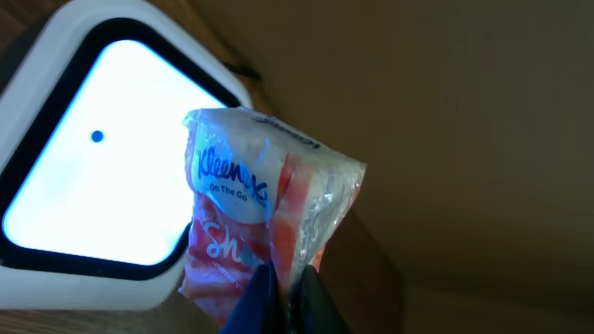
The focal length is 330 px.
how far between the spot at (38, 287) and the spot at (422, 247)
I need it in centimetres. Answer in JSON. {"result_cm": 52.0}
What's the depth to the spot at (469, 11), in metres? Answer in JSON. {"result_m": 0.185}
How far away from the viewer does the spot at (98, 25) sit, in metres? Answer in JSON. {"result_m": 0.098}
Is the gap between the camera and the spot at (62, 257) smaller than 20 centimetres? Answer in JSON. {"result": true}
